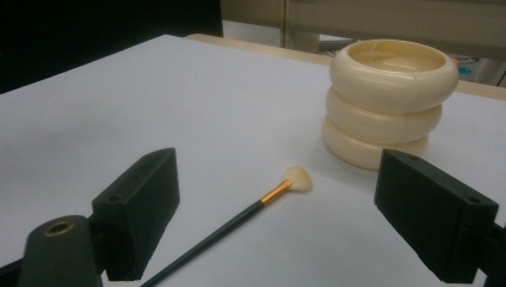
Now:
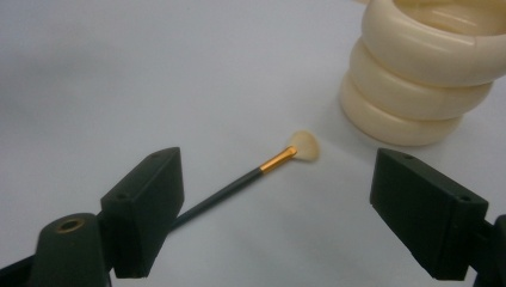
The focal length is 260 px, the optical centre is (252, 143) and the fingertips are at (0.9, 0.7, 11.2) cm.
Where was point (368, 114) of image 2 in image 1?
[349, 146]
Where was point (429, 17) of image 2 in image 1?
[380, 66]
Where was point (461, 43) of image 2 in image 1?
[405, 78]
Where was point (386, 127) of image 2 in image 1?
[366, 154]
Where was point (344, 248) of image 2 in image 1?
[350, 264]
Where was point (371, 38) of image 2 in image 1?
[340, 84]
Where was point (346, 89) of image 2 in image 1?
[327, 128]
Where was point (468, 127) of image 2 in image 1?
[435, 150]
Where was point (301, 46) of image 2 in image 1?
[283, 101]
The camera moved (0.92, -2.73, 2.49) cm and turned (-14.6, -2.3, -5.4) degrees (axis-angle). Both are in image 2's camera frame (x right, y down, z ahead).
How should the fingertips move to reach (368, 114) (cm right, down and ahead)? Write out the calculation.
In image 1: (349, 146)
Lens distortion: small
With the camera's turn undone = (349, 146) rotated by (14.6, 2.3, 5.4) degrees = (366, 88)
Parallax in y = 88 - 114 = -26 px
Pixels from centre = 88 - 143 = -55 px
Depth = (focal length · move down - pixels from centre · move ahead) / parallax = (260 · (-2.73) - (-55) · 2.49) / (-26) = (-709.8 - (-136.95)) / (-26) = -572.85 / (-26) = 22.0 cm
Right of the camera = (x - centre x) · depth / focal length = (368 - 252) · 22.0 / 260 = 9.8 cm
Down from the camera = (y - centre y) · depth / focal length = (114 - 143) · 22.0 / 260 = -2.5 cm
Offset = (right, down, depth) - fingertips = (9.8, -2.5, 22.0) - (0.9, 0.7, 11.2) = (8.9, -3.2, 10.8) cm
Between the fingers? no
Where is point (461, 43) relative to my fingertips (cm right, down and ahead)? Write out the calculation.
In image 1: (405, 78)
Lens distortion: small
With the camera's turn undone = (405, 78) rotated by (14.6, 2.3, 5.4) degrees = (445, 16)
Parallax in y = 16 - 43 = -27 px
Pixels from centre = 16 - 143 = -127 px
Depth = (focal length · move down - pixels from centre · move ahead) / parallax = (260 · (-2.73) - (-127) · 2.49) / (-27) = (-709.8 - (-316.23)) / (-27) = -393.57 / (-27) = 14.6 cm
Right of the camera = (x - centre x) · depth / focal length = (461 - 252) · 14.6 / 260 = 11.7 cm
Down from the camera = (y - centre y) · depth / focal length = (43 - 143) · 14.6 / 260 = -5.6 cm
Offset = (right, down, depth) - fingertips = (11.7, -5.6, 14.6) - (0.9, 0.7, 11.2) = (10.8, -6.3, 3.4) cm
Between the fingers? no
